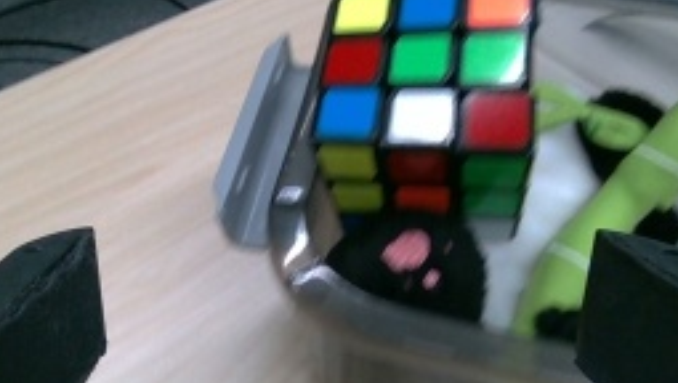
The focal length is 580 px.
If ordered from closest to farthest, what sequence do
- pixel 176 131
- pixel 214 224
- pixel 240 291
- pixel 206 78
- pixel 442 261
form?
1. pixel 442 261
2. pixel 240 291
3. pixel 214 224
4. pixel 176 131
5. pixel 206 78

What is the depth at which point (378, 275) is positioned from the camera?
0.160 metres

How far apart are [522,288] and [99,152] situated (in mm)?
251

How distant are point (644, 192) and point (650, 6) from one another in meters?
0.090

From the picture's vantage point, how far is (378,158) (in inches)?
6.11

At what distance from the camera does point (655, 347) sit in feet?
0.269

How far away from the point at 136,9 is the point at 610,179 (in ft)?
4.807

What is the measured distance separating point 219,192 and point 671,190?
13.9 cm

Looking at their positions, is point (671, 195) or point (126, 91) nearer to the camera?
point (671, 195)

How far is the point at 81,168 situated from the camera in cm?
32.2

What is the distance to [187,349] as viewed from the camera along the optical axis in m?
0.262

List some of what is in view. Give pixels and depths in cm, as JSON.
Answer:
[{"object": "green stick", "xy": [660, 176], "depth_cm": 18.3}, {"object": "cube", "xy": [424, 97], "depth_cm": 15.5}]

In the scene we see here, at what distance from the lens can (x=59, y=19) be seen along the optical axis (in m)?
1.397

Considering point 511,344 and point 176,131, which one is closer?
point 511,344

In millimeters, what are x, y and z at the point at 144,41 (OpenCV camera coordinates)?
(-135, -104, 397)

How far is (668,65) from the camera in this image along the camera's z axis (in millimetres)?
246

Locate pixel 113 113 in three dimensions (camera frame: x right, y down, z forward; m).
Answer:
(-0.141, -0.049, 0.352)

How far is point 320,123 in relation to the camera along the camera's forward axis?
15.6 cm
